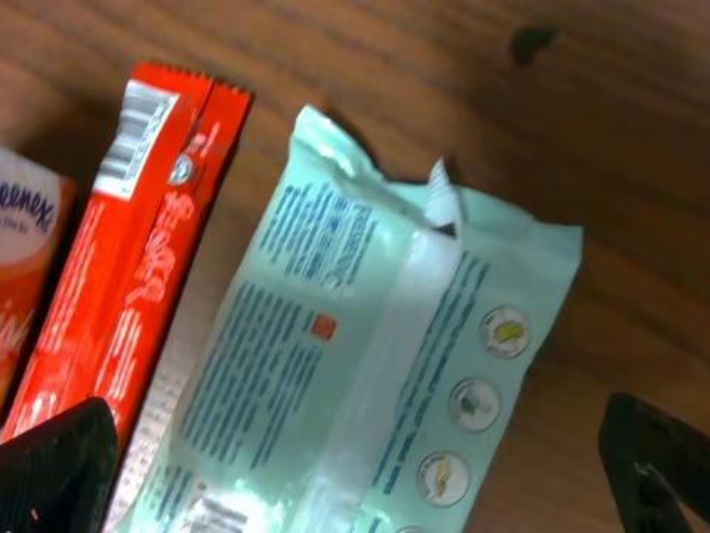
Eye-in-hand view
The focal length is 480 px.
What is the true 3D distance from the surface at (181, 58) to the surface at (269, 80) in centimetres? Round it. Number only. Answer: 3
If I'm looking through this camera, how far away is the surface at (491, 467) in centimetres? Round it. Number only. Answer: 13
What's the straight distance from the surface at (369, 237) over to the surface at (555, 236) in centimetres? Round it. Number only. Answer: 5
